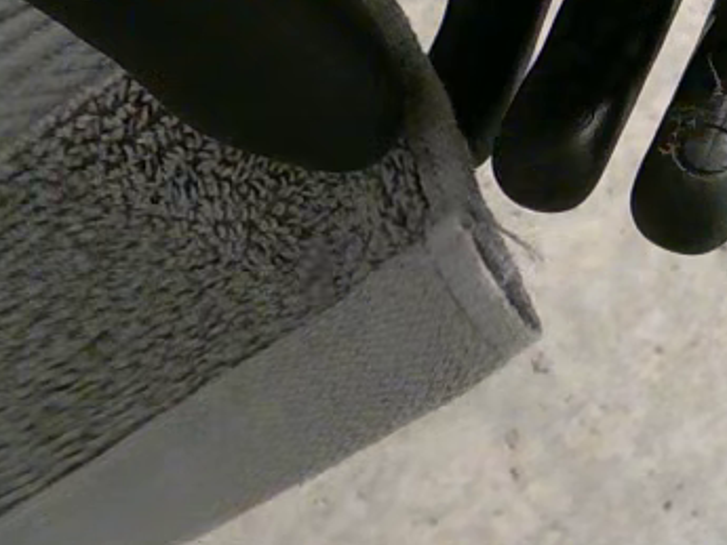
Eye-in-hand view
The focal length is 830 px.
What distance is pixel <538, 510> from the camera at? Its depth is about 58 centimeters.
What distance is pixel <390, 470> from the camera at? Its depth is about 56 centimeters.
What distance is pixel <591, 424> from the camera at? Its depth is about 59 centimeters.
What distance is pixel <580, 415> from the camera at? Its depth is about 59 centimeters.
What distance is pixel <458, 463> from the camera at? Its depth is about 57 centimeters.
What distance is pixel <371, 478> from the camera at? Its depth is about 56 centimeters.
